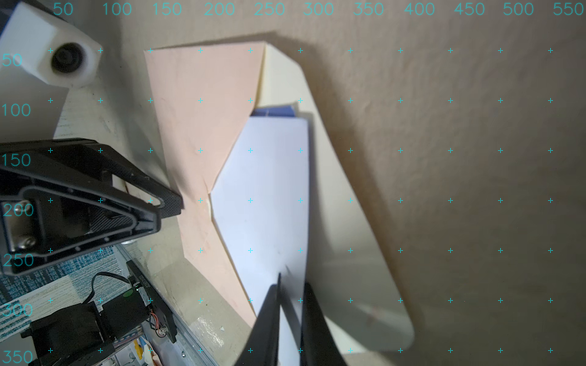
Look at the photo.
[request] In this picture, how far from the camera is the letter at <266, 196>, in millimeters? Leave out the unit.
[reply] 90
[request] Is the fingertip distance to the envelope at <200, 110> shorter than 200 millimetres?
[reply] Yes.
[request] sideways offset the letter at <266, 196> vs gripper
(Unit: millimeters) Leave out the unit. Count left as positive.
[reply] 9
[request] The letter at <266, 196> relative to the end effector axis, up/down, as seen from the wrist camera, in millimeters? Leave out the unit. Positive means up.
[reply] 41
